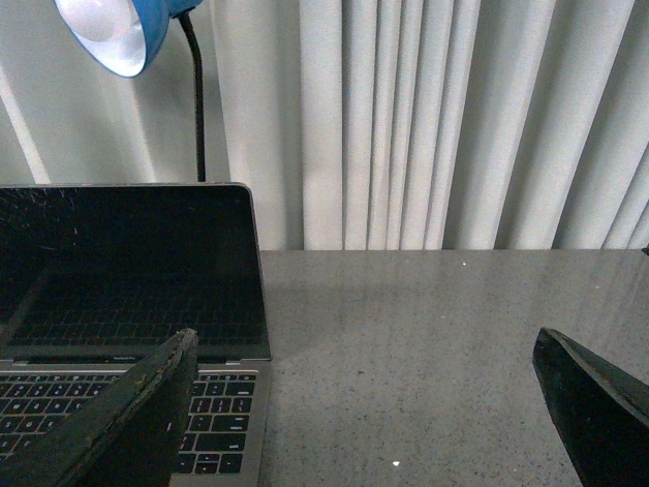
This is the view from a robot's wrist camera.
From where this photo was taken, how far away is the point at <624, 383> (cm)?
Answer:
Approx. 8 centimetres.
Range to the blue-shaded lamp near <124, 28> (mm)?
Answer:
Approx. 362 millimetres.
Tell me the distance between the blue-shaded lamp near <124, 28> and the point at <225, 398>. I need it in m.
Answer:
Approx. 0.35 metres.
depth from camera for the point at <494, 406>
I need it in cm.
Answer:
Approx. 38 centimetres.
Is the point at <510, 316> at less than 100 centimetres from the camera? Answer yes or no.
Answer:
Yes.
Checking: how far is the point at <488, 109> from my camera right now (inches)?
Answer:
Approx. 21 inches.
